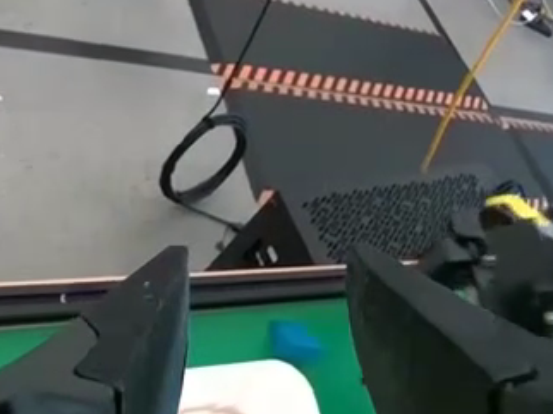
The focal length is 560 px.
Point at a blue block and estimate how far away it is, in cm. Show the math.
Position in the image: (297, 347)
Endpoints: (272, 342), (320, 342)
Size in the image = 320 - 272 = 48 px
True size ≈ 3.7 cm
Distance = focal length * true size / size in the image = 560 * 3.7 / 48 = 43.2 cm
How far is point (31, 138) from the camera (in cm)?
149.7
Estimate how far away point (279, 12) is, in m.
2.311
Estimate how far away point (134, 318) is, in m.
0.075
